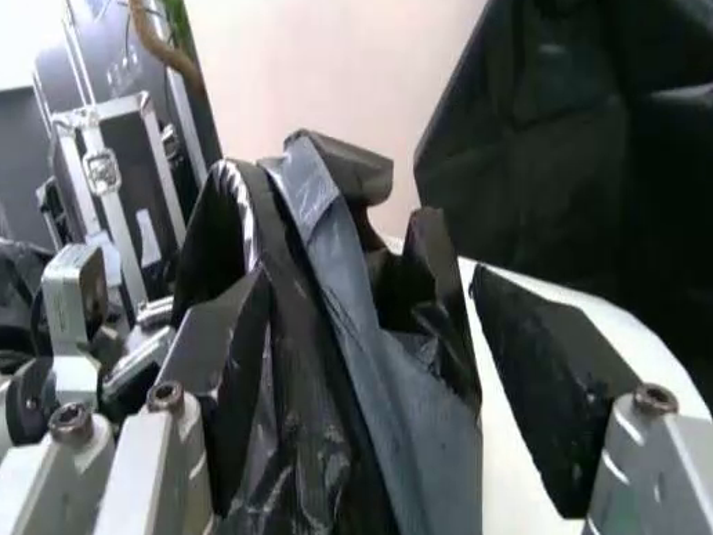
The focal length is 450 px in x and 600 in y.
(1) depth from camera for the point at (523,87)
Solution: 43 cm
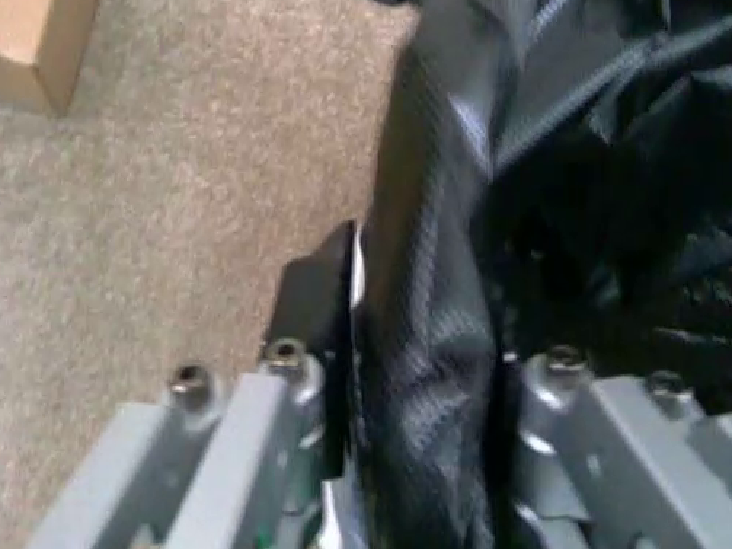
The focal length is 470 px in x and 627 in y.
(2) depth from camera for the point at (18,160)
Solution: 30 cm
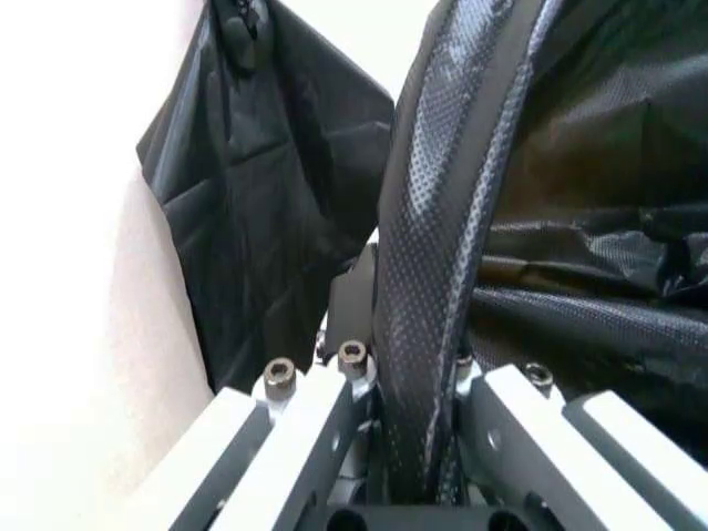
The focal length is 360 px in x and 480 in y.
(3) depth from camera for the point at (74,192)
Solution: 28 cm
